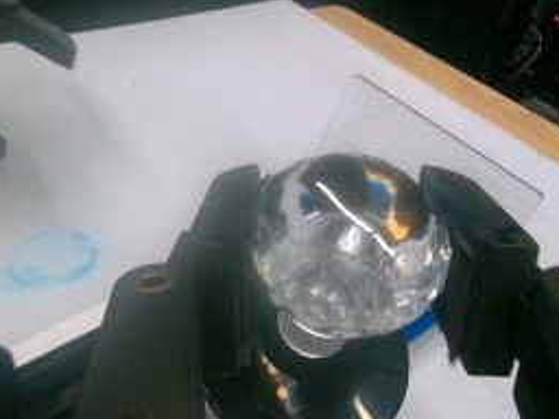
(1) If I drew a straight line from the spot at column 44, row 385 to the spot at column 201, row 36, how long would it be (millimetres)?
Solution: 512 millimeters.
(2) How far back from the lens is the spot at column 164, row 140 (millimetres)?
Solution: 384 millimeters.
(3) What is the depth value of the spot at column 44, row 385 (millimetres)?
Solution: 66 millimeters.
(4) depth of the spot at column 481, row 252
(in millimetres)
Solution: 75 millimeters.
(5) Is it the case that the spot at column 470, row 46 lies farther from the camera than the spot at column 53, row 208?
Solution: Yep.
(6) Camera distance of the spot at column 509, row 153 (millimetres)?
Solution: 412 millimeters.
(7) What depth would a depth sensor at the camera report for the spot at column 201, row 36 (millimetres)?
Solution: 526 millimeters.
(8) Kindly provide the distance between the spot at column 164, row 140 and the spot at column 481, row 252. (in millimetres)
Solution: 339 millimeters.
